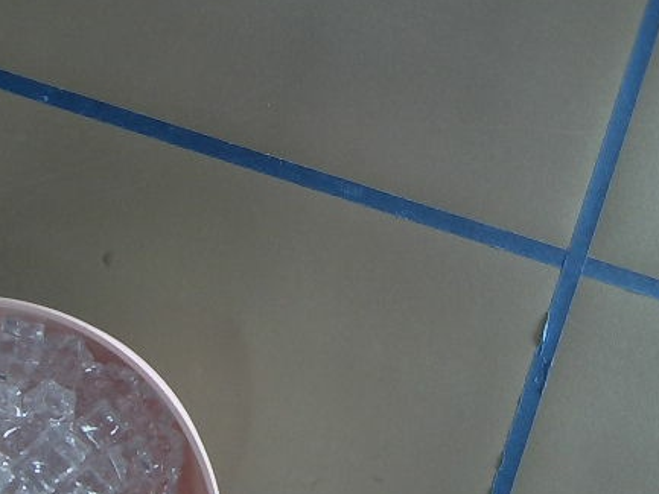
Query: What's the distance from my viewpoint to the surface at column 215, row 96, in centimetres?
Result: 36.8
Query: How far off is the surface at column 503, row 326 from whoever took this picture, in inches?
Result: 14.8
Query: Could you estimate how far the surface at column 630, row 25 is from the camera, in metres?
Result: 0.382
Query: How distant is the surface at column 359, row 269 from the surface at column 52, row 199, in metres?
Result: 0.166
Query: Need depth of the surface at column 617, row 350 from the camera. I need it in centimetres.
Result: 38.0
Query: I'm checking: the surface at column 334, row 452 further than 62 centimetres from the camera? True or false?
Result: false
